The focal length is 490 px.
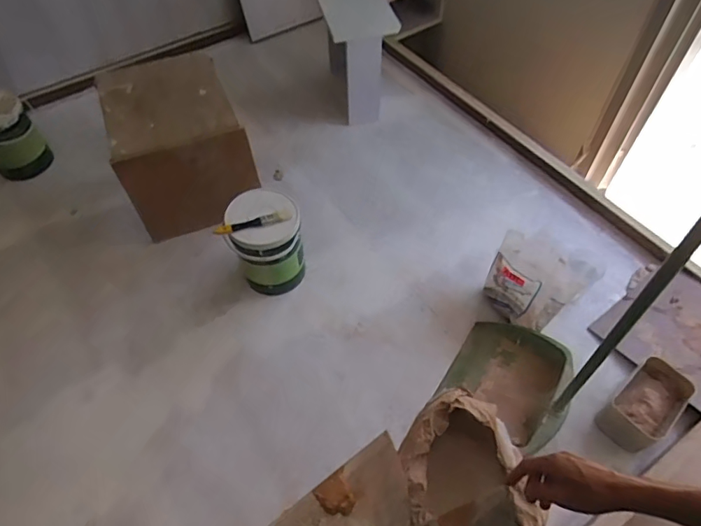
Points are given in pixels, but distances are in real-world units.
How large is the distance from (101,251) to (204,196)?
1.089 ft

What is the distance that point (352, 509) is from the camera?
468mm

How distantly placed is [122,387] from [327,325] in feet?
1.58

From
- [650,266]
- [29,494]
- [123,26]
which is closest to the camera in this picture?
[29,494]

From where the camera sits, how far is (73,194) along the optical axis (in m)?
1.51

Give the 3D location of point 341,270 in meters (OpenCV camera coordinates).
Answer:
(-0.024, 0.020, 1.343)

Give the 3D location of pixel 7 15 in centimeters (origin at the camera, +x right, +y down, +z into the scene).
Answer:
(-124.6, -89.8, 179.7)

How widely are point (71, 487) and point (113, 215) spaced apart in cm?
73.8

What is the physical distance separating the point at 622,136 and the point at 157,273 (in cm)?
189.6

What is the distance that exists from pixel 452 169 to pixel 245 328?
2.613 feet

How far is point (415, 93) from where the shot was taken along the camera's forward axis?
5.543 feet

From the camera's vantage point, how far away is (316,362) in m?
1.15

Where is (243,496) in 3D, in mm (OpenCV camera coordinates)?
(-212, 465, 983)

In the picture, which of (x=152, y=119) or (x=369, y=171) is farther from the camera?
(x=369, y=171)

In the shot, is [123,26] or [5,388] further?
[123,26]

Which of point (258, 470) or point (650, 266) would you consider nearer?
point (258, 470)

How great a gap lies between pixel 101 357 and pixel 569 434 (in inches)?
43.66

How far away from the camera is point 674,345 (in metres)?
1.19

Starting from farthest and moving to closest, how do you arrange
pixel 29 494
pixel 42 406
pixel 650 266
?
pixel 650 266
pixel 42 406
pixel 29 494

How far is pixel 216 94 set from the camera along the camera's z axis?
1257 millimetres

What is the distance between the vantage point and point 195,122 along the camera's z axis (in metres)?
1.21

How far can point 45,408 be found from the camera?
108.6 cm

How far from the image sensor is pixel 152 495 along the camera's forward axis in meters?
0.95
